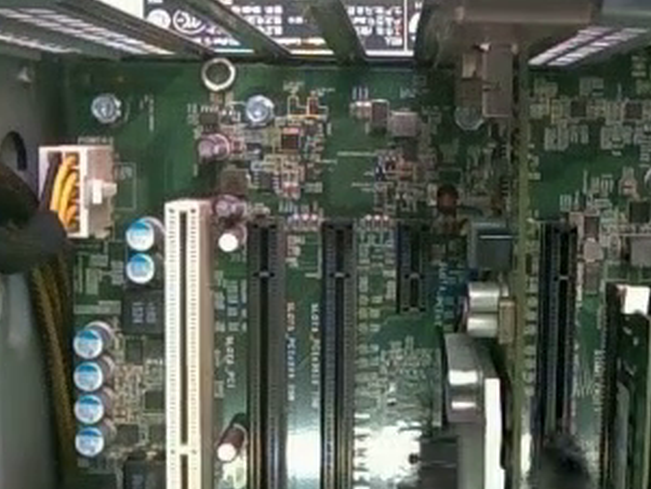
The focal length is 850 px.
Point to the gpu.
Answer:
(476, 431)

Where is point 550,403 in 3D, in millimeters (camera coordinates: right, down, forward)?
(64, 45, 238)

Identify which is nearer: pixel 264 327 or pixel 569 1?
pixel 569 1

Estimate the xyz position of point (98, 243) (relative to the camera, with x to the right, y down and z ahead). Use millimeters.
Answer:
(-62, -1, 248)

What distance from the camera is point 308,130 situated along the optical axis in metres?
0.240

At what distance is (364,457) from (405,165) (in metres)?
0.085

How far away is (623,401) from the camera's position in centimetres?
23.6

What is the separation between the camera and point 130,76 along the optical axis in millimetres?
242

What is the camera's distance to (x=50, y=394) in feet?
0.831

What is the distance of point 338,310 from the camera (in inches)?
9.58

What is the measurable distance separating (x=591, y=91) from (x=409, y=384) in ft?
0.321

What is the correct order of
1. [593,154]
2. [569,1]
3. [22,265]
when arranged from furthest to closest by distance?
[593,154], [22,265], [569,1]

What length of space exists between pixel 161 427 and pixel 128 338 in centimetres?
2.7

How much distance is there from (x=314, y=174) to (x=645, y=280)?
0.099 m

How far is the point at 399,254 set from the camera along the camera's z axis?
237mm

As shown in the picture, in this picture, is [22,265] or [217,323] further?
[217,323]

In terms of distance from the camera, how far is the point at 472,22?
130 millimetres

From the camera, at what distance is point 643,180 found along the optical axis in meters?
0.232
